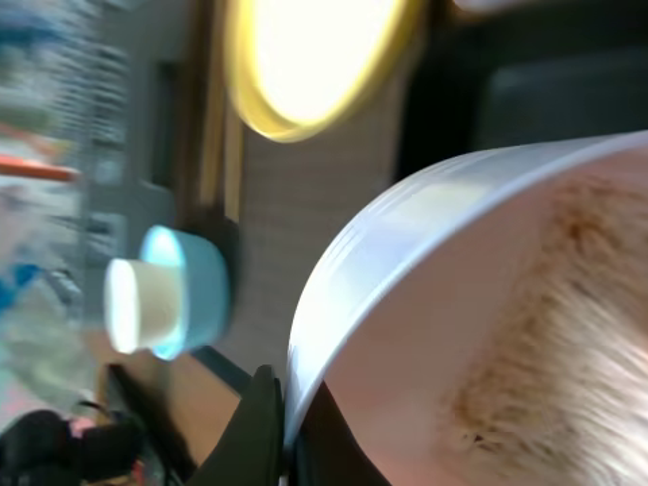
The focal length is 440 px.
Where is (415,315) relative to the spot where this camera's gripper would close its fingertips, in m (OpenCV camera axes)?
(0.035, -0.015, 0.029)

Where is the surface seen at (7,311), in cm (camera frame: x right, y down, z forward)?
(-67.7, 14.6, 86.6)

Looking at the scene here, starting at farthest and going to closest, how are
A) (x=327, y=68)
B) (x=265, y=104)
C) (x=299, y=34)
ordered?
(x=265, y=104) → (x=299, y=34) → (x=327, y=68)

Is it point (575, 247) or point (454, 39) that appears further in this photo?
point (454, 39)

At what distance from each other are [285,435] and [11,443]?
508mm

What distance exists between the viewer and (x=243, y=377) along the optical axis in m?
0.355

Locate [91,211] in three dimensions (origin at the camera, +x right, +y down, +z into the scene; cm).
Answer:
(-25.4, -3.5, 45.2)

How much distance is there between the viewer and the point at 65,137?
0.894m

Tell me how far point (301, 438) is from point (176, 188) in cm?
46.9

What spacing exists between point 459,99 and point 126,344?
0.296 meters

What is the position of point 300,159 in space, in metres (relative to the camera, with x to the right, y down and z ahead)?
(-0.017, -0.058, 0.304)

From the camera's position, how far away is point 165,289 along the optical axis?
33.6 centimetres

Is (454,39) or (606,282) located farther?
(454,39)

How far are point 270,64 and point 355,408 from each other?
0.282 m

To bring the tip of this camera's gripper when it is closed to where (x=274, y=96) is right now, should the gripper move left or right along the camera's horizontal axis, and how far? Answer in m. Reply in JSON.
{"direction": "left", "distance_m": 0.028}

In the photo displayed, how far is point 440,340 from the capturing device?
0.130 m

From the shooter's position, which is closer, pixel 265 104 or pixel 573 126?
pixel 573 126

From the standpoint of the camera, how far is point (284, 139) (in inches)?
11.74

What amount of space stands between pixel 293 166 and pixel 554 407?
22.3cm

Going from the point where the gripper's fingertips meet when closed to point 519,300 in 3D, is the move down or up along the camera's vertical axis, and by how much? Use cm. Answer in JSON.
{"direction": "up", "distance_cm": 1.8}

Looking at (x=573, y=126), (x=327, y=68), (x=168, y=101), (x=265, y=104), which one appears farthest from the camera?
(x=168, y=101)

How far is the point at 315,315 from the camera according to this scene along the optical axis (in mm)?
94

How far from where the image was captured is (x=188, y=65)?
0.474 meters

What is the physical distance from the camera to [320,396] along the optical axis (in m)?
0.081

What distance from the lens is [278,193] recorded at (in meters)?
0.324

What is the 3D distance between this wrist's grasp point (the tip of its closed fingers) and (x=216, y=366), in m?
0.323

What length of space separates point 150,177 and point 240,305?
22.2cm
